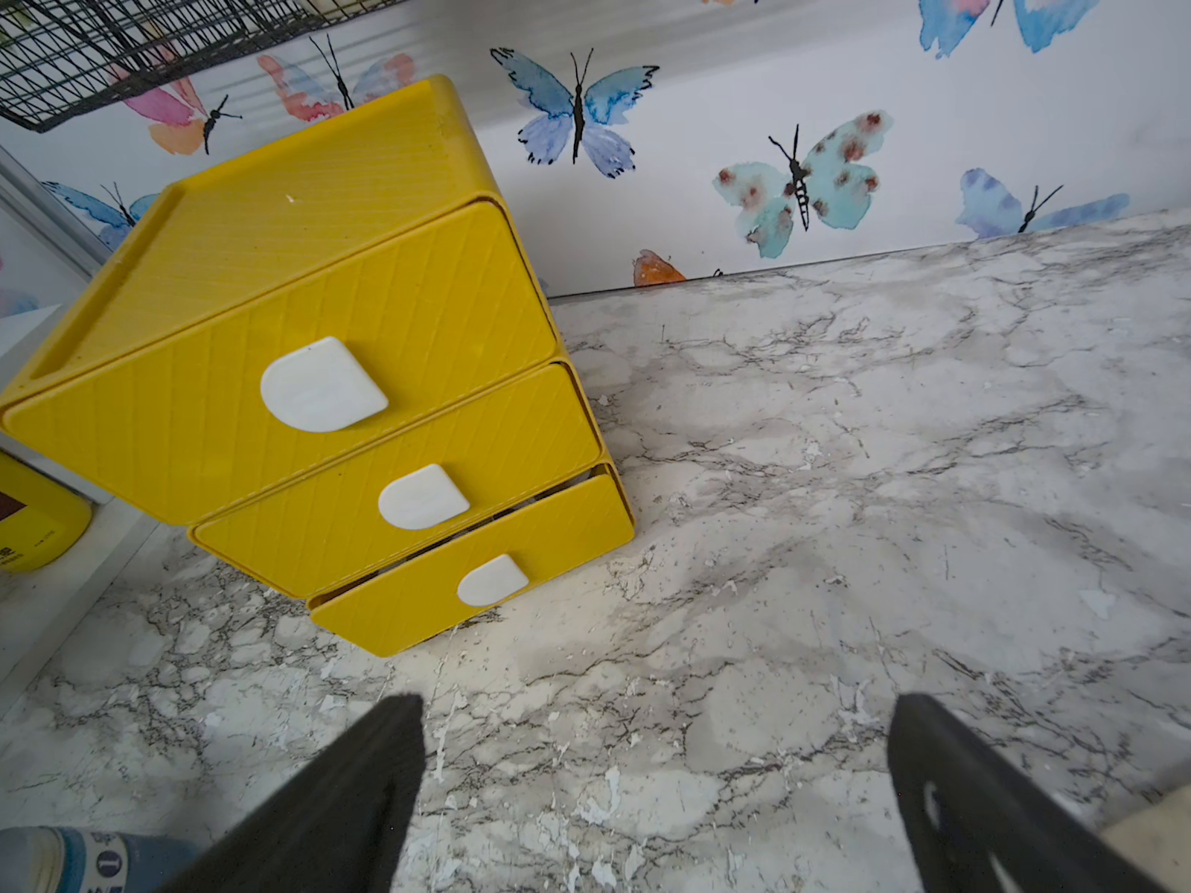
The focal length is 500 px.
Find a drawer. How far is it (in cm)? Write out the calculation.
Location: (516, 438)
Opposite edges: (241, 569), (587, 408)
Apparent span = √((587 − 241)² + (569 − 408)²) = 382 px
True span ≈ 18.2 cm
Distance = focal length × true span / apparent span = 500 × 18.2 / 382 = 23.8 cm
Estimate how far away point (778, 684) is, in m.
0.268
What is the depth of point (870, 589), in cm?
28.7
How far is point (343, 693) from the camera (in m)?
0.322
